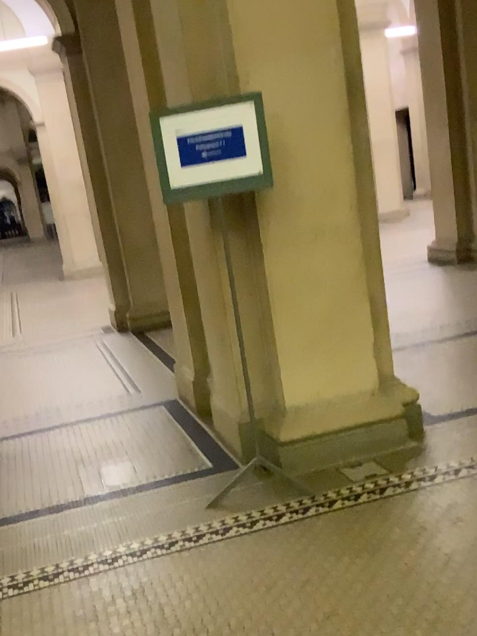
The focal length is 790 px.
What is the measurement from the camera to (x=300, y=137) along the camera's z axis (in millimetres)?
3832

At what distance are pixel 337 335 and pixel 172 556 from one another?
146 centimetres

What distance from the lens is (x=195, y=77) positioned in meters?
4.02

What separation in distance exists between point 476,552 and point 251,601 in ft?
2.75

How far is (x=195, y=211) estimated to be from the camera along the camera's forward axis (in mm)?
3908

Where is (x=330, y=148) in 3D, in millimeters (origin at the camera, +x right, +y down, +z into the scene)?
(439, -810, 3893)

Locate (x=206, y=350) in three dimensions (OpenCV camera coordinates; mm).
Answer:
(-179, 185, 4478)

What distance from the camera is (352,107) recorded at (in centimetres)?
400

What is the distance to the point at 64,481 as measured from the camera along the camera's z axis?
4.21 meters

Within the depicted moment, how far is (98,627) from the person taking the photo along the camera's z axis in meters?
2.73

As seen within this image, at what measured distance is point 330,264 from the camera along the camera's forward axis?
3.98 meters

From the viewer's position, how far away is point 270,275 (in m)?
3.91

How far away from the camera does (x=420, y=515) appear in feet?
10.7

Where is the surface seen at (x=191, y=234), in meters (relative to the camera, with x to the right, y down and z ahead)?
(-0.24, -0.42, 4.04)

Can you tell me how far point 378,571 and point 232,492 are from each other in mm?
1079
